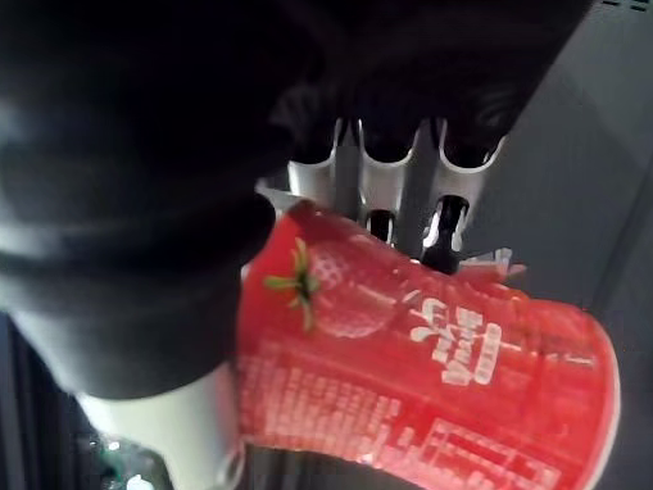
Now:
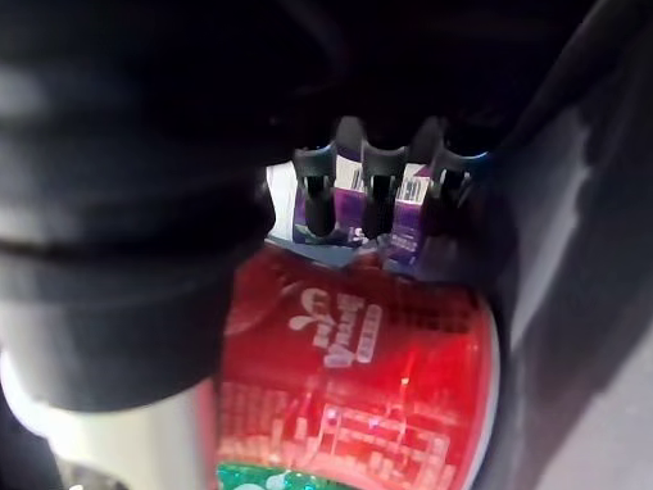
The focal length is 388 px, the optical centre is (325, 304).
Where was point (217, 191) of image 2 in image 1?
on the gripper
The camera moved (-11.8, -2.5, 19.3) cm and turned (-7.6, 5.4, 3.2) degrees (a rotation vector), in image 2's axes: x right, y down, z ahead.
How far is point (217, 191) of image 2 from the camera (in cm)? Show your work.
Same point in image 1: it moves with the camera, so can't triangulate
Depth by eye ~ 5.1 cm
